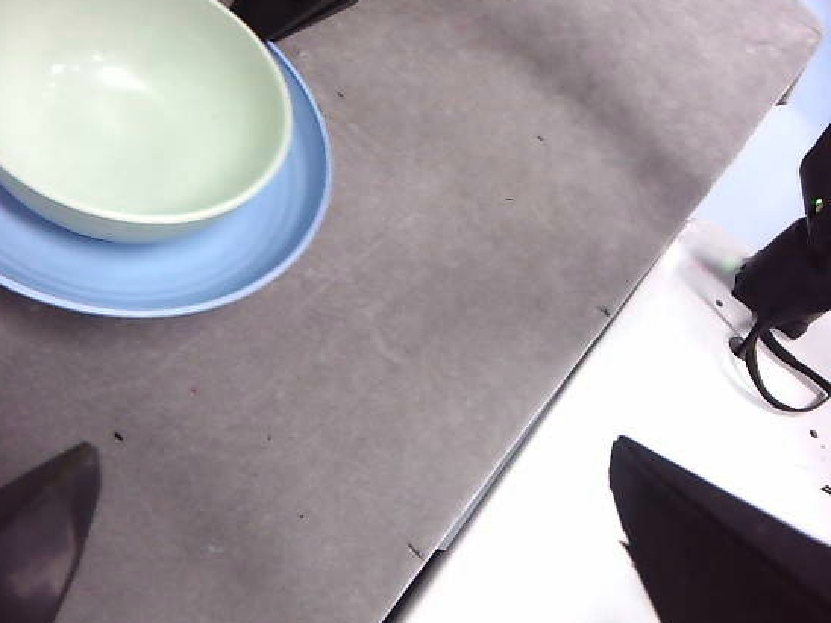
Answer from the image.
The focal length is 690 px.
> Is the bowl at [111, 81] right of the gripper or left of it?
Left, judging by the image.
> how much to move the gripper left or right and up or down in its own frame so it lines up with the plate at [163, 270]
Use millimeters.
Go 104 mm left and 46 mm down.
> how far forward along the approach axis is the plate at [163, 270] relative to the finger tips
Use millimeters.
Approx. 242 mm.
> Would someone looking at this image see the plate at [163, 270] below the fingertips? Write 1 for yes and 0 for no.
0.
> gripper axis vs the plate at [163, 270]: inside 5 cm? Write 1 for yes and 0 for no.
0
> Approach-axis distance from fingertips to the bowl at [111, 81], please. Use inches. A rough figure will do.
About 12 in.
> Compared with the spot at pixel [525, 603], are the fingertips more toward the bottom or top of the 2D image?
The fingertips are nearer the top of the 2D image than the spot at pixel [525, 603].
